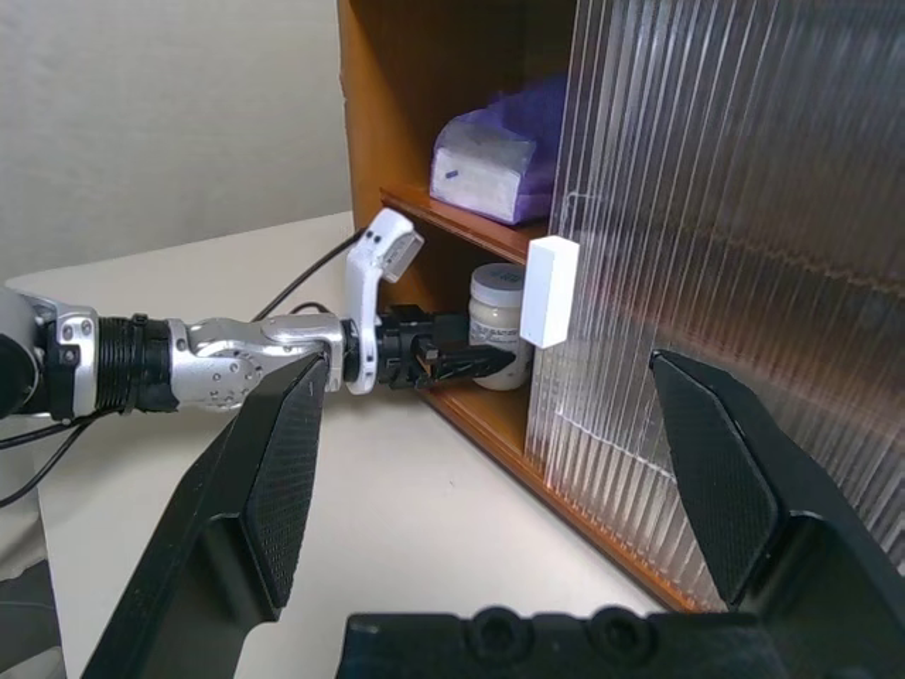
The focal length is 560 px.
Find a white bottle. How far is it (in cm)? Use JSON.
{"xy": [498, 283], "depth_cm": 36.8}
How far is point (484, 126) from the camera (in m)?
0.34
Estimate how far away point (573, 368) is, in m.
0.29
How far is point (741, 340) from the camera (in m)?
0.21
